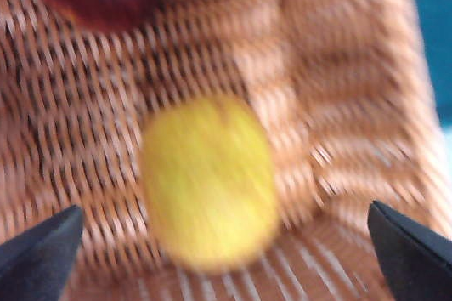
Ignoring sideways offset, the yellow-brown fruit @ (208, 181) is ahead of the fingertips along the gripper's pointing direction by 2.2 centimetres.
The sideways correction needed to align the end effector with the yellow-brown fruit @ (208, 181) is 0.8 centimetres left.
